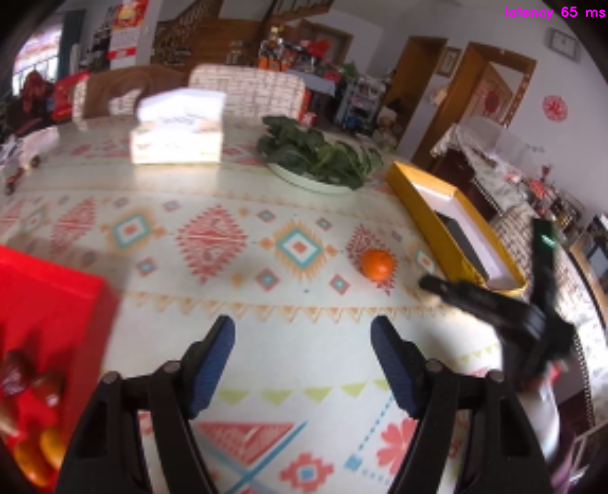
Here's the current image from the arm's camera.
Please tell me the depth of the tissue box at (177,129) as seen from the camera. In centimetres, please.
25.3cm
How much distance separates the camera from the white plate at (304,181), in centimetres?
31.2cm
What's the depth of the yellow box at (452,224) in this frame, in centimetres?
38.8cm
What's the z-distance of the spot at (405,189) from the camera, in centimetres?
38.8cm
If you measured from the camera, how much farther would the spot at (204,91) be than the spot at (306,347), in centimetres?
8.3cm
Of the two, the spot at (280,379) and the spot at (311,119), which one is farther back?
The spot at (311,119)
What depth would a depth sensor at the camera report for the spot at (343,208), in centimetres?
32.2cm
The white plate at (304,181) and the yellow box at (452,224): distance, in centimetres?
30.4cm
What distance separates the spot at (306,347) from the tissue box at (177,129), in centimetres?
31.3cm
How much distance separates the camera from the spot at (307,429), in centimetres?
13.0cm
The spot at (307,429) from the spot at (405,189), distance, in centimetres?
39.9cm
